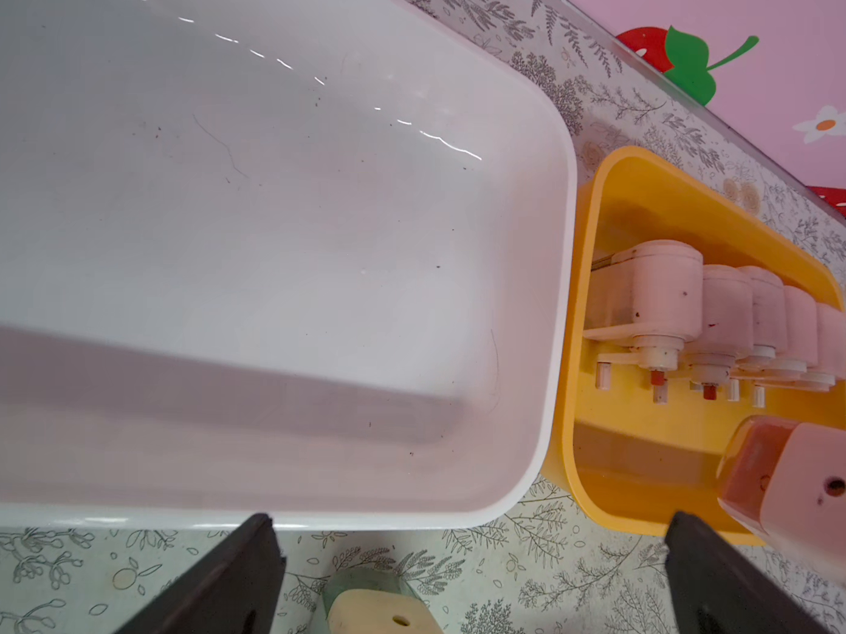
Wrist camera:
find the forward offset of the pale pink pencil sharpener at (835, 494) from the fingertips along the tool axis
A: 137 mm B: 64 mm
B: 64 mm
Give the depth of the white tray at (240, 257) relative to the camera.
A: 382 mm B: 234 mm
B: 234 mm
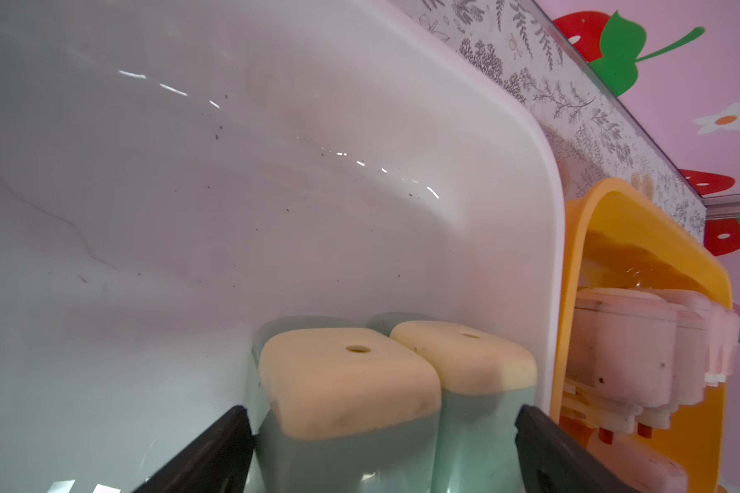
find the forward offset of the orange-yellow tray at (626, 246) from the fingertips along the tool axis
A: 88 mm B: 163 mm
B: 163 mm
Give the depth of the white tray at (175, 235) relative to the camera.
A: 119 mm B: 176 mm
A: 119 mm
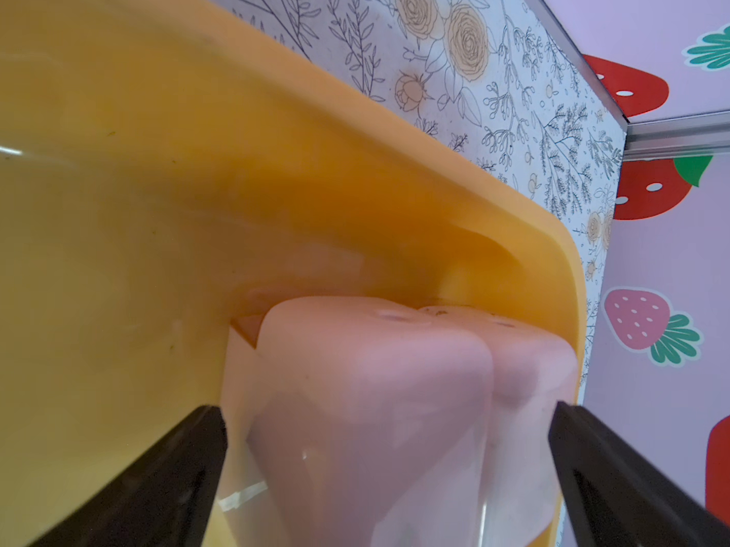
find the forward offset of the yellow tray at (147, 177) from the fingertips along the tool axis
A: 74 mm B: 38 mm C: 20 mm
B: 38 mm
